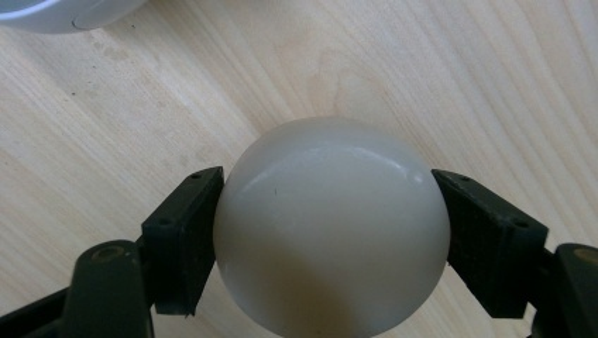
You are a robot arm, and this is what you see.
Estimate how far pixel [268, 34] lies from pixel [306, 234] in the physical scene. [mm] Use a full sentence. Measured in 3D, the distance from pixel [306, 234] to pixel [268, 34] is 101 millimetres.
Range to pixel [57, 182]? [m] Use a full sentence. Measured from the camera, pixel [57, 182] is 0.153 metres away.
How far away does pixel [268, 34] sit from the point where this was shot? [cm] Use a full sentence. The depth of pixel [268, 34] is 13.9 centimetres.
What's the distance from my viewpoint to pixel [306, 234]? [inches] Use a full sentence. The depth of pixel [306, 234] is 3.0 inches.
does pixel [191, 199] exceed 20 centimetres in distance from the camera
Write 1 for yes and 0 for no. 0
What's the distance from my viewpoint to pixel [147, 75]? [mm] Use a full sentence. The camera is separated from pixel [147, 75] by 141 millimetres.
